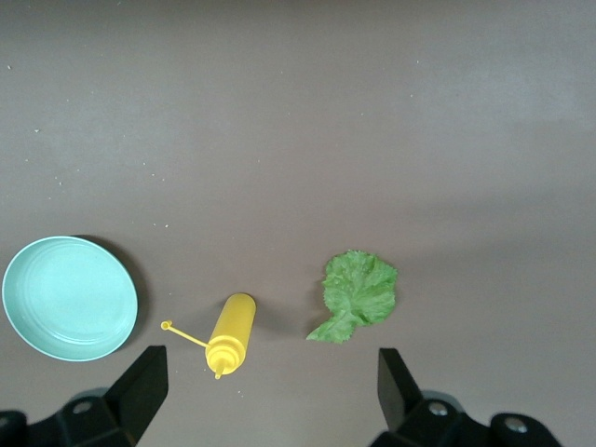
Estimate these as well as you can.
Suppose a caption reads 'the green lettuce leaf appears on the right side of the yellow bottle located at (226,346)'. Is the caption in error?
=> no
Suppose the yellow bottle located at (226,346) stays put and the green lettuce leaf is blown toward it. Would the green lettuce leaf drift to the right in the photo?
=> no
